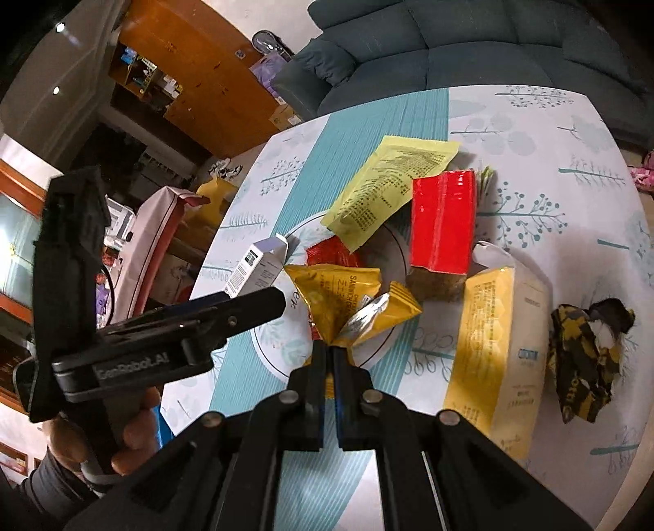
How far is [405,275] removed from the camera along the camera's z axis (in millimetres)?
213

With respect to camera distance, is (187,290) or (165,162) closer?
(187,290)

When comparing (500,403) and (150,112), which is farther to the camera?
(150,112)

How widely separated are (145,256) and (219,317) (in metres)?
0.988

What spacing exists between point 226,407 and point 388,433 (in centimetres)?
28.4

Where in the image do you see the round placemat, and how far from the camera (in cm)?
(282, 347), 25.9 cm

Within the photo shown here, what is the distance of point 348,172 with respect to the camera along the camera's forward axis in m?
0.307

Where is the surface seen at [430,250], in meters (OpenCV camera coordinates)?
(0.070, -0.021, 0.161)

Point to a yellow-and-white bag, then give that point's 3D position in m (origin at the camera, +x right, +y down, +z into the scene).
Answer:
[491,355], at (0.088, 0.040, 0.110)

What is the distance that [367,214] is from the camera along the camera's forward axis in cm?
20.5

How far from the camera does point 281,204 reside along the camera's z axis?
36.5cm

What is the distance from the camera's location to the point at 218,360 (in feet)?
1.025

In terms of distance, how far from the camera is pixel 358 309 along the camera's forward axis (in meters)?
0.132

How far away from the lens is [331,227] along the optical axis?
20.8 cm

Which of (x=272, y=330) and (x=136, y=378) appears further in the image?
(x=272, y=330)

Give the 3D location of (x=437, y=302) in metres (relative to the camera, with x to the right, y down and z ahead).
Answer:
(0.088, 0.017, 0.187)

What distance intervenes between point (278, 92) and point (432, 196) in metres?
1.303

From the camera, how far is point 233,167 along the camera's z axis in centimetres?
242.9

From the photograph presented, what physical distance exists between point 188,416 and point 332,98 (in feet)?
4.531

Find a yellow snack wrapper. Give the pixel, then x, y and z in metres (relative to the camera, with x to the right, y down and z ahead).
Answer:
(348, 300), at (0.011, 0.010, 0.134)

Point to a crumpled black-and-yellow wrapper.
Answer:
[585,355]
